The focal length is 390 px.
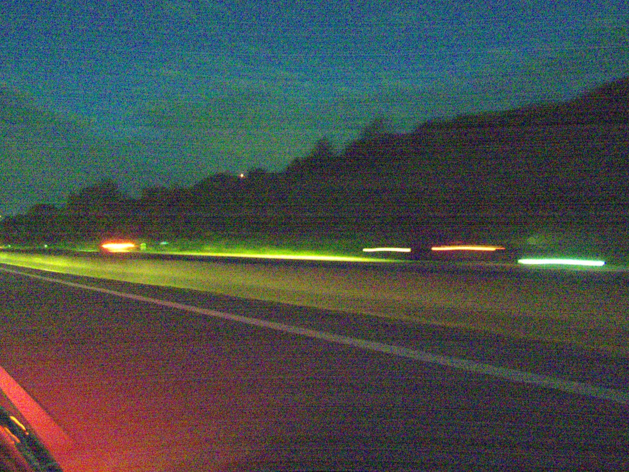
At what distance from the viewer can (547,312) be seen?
5396mm

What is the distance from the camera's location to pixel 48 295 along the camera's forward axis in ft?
36.7

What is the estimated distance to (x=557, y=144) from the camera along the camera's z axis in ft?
112

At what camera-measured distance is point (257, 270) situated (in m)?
9.90

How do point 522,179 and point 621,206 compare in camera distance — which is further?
point 522,179

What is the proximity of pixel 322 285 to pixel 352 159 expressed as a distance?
4556 centimetres

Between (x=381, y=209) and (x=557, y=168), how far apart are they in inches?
577

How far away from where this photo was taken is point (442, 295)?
652 centimetres

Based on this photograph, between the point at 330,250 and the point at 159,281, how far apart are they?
2338 cm

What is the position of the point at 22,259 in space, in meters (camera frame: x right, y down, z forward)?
(-18.52, 1.41, 25.57)

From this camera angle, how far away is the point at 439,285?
6547 millimetres

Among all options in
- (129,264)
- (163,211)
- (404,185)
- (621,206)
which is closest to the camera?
(129,264)

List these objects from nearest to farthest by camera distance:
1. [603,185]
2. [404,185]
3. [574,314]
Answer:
[574,314] < [603,185] < [404,185]

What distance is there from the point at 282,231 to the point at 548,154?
27.7 meters

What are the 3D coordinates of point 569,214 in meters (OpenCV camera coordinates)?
(16.75, -1.40, 25.18)

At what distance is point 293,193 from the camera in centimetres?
5475

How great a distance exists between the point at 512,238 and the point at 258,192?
163 ft

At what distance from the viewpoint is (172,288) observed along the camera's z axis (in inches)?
485

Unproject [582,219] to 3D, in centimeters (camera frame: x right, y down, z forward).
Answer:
(1699, -102, 2431)

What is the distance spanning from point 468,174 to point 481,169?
1575mm

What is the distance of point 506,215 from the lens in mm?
27069

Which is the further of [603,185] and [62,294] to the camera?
[603,185]

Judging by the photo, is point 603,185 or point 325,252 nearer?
point 603,185
